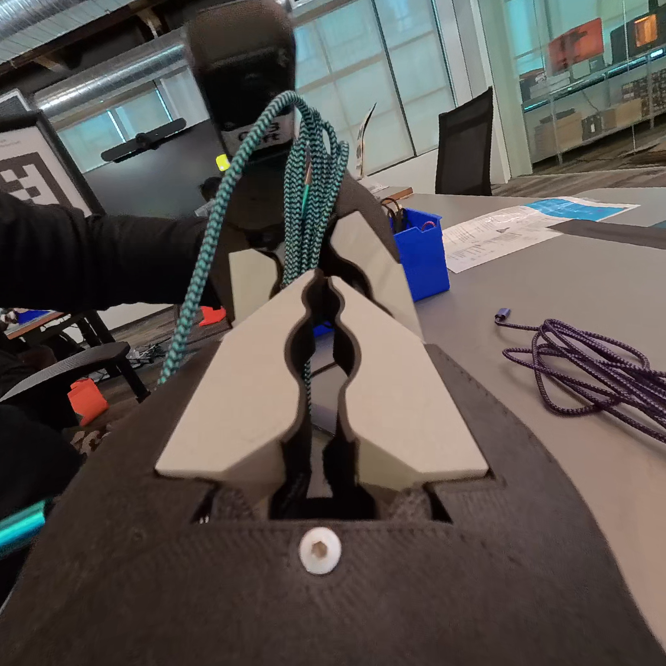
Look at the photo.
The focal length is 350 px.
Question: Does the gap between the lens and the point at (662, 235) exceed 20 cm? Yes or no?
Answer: yes

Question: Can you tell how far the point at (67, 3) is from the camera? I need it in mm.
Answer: 2372

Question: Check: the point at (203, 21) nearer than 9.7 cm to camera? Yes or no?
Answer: no

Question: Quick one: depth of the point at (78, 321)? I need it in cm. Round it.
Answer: 260

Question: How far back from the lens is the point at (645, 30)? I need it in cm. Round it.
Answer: 384

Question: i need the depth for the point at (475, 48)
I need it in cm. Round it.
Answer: 408

